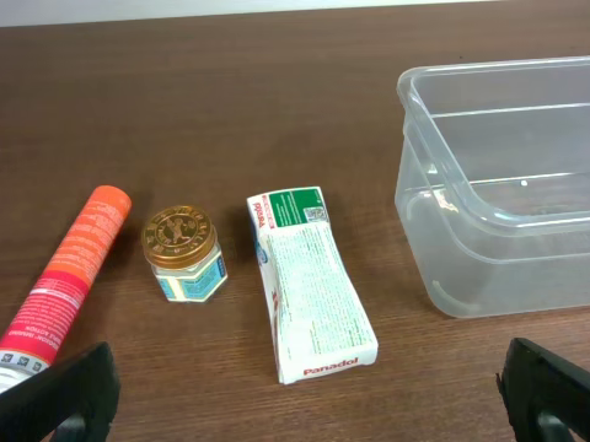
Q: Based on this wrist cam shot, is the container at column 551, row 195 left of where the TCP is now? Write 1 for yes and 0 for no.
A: 0
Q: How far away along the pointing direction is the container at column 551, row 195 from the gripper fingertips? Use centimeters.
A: The container at column 551, row 195: 22.0cm.
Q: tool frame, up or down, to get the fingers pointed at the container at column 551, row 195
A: Move the gripper down.
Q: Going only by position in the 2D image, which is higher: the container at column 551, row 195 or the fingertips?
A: In the 2D image, the container at column 551, row 195 appears higher than the fingertips.
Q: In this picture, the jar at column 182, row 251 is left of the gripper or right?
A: Going by the photo, left.
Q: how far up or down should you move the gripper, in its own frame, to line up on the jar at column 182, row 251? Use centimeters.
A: Go 3.7cm down.
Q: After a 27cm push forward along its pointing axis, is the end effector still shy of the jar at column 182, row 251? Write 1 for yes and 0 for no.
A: 0
